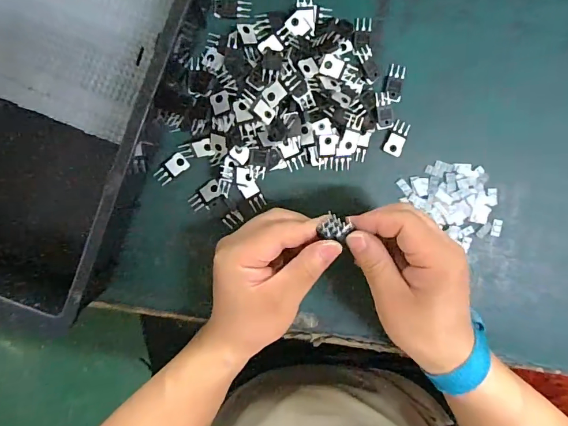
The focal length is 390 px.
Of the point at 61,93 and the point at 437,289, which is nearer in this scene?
the point at 437,289

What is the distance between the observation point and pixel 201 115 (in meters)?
0.33

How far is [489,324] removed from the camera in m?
0.37

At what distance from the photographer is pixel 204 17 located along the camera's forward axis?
0.33 m

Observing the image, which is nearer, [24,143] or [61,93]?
[61,93]

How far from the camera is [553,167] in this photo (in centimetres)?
36.4

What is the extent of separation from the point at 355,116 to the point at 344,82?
30 mm

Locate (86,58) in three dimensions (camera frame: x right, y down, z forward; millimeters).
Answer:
(-150, -118, 296)

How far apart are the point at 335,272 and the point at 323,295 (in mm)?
24

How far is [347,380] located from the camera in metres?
0.41

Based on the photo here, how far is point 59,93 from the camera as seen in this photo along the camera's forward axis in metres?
0.30

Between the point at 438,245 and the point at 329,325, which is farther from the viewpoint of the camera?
the point at 329,325

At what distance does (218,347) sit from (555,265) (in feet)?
1.06

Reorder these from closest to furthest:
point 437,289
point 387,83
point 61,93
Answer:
point 437,289 → point 61,93 → point 387,83

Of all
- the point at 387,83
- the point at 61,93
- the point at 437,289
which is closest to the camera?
the point at 437,289

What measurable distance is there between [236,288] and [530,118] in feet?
1.00

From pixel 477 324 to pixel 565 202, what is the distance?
0.16 m

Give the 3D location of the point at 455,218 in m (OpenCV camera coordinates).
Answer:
(0.155, 0.005, 0.354)

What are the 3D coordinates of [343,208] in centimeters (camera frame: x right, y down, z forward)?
(5.5, -0.4, 35.6)

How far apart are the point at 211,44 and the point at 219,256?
182 mm

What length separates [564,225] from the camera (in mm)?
373

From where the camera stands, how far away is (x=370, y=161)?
1.141 ft

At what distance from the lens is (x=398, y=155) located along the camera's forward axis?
1.136 ft
